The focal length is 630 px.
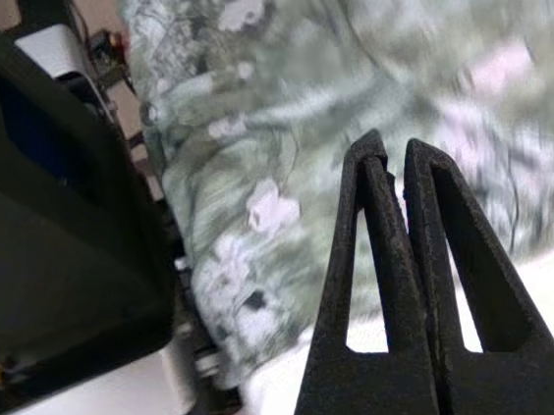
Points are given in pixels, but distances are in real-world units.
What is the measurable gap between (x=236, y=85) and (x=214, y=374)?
0.219 m

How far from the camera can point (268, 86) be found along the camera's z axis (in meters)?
0.465

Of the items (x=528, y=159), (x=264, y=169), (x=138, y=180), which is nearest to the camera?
(x=528, y=159)

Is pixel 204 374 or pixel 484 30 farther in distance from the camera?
pixel 204 374

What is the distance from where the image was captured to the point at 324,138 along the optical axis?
434mm

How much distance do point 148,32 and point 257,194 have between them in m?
0.189

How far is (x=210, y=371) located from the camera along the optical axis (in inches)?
19.52

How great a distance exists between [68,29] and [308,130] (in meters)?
0.282

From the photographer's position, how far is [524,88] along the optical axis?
1.196 feet

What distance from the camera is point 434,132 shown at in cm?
39.2

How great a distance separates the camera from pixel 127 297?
0.489 meters

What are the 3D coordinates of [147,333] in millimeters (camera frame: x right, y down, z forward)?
(-94, 93, 490)

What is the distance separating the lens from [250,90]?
473 mm

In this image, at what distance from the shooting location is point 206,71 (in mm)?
498

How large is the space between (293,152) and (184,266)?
0.149 m

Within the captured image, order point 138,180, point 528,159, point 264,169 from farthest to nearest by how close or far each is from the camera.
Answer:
point 138,180 > point 264,169 > point 528,159

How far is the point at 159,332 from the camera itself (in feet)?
1.608

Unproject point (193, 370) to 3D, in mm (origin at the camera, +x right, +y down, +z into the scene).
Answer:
(-61, 121, 488)

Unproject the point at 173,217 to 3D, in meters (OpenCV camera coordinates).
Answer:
(-0.082, 0.008, 0.528)

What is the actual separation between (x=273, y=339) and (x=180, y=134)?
18.1 centimetres

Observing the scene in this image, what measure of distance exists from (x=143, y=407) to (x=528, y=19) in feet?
1.211

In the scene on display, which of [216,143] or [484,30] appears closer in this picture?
[484,30]
